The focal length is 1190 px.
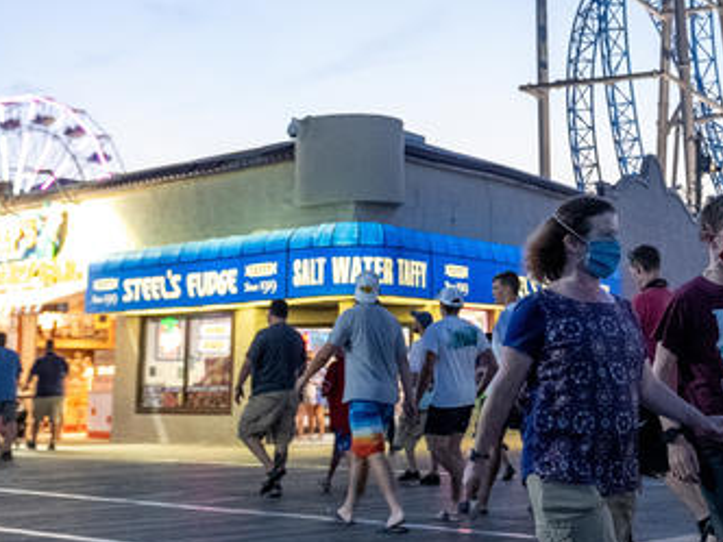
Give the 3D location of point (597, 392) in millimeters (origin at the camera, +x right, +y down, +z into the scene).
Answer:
(704, 363, 3556)

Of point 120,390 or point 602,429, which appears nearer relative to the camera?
point 602,429

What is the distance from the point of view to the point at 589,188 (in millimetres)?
32375

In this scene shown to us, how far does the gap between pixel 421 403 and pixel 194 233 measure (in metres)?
12.9

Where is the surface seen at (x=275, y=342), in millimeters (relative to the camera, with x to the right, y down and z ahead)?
(-880, 733, 12219)

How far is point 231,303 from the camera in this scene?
22.1 metres

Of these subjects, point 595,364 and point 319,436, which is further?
point 319,436

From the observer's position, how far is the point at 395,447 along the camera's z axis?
14.5m

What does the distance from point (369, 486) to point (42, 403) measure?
924 cm

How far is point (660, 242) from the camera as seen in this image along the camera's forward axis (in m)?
29.9

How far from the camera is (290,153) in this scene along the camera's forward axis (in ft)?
73.5

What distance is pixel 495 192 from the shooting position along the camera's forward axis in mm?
24926

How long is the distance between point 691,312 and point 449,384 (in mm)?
6208

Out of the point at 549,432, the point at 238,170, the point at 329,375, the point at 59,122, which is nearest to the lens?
the point at 549,432

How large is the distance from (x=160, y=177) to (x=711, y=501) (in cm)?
2147

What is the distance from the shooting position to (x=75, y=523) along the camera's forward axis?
927cm

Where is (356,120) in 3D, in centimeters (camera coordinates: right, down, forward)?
(-10, -275, 2170)

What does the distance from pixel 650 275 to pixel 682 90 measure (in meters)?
31.6

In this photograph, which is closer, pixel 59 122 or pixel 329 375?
pixel 329 375

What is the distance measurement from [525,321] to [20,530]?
630 cm

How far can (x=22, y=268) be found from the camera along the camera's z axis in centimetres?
2709

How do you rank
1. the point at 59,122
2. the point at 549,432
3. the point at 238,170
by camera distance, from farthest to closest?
the point at 59,122, the point at 238,170, the point at 549,432

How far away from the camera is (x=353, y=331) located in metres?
9.29
